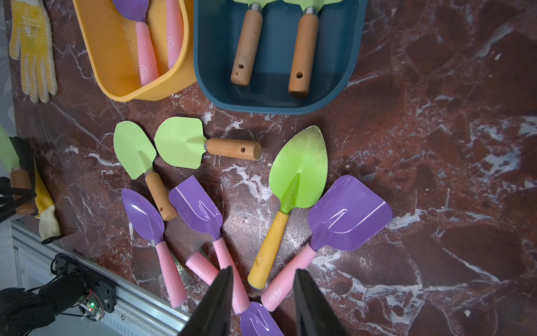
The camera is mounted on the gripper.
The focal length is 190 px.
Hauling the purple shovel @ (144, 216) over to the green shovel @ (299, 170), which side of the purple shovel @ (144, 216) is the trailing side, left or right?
Left
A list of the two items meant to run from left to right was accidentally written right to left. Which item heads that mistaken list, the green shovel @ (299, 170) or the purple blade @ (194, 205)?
The green shovel
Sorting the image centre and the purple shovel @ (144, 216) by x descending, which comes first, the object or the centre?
The centre
